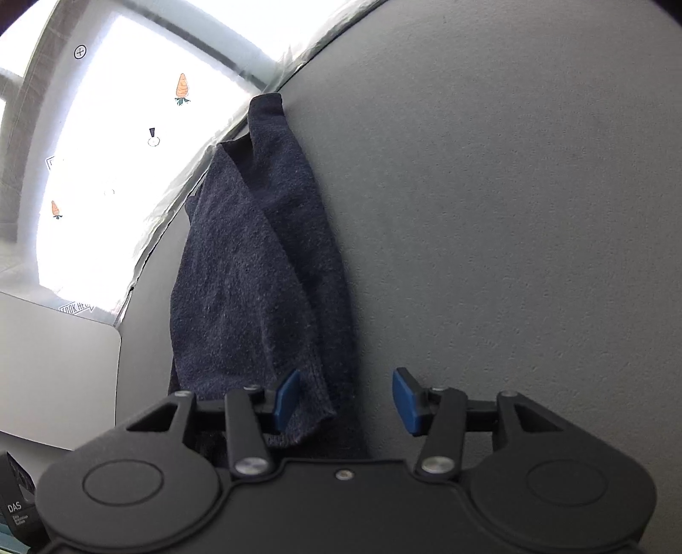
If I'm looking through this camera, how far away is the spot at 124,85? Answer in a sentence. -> The spot at 124,85 has a depth from the camera of 38.2cm.
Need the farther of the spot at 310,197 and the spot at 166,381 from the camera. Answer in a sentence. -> Ranking the spot at 310,197 and the spot at 166,381 by depth, the farther comes out as the spot at 166,381.
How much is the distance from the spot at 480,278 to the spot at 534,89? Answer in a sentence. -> The distance separating the spot at 480,278 and the spot at 534,89 is roughly 14.9cm.
